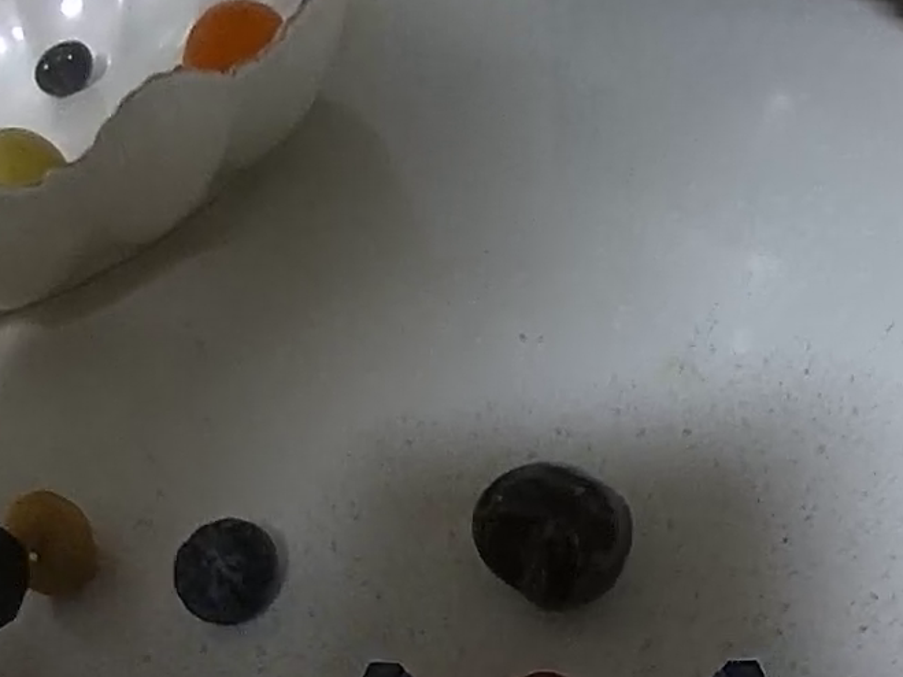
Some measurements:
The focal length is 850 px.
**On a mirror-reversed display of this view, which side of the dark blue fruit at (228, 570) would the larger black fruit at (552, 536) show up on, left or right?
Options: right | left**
left

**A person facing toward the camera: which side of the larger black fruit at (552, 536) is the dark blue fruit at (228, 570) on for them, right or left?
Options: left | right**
right

